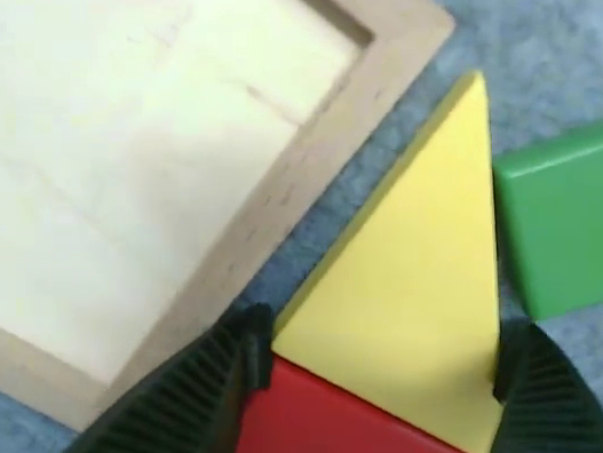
[request] Let me know whether the spot at pixel (49, 373) is farther from the camera than 240 mm. Return JSON.
[reply] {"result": false}
[request] How far from the camera would you say the yellow triangle @ (417, 270) is? In millimetres, please. Return JSON.
[reply] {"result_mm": 104}
[request] ok so the spot at pixel (13, 110) and the spot at pixel (74, 346), which one is further away from the camera in this shot
Return JSON.
[reply] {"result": "spot at pixel (74, 346)"}
